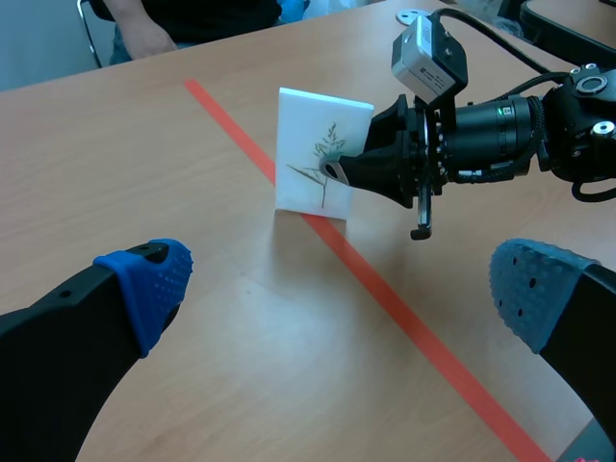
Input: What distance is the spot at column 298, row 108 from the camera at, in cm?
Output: 30.0 cm
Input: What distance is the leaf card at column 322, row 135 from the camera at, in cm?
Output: 31.6 cm
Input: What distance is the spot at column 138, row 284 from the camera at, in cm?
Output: 9.0 cm
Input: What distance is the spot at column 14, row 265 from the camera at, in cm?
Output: 34.2 cm
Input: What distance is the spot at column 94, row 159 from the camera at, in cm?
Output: 43.1 cm
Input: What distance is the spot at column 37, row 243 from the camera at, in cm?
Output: 35.8 cm
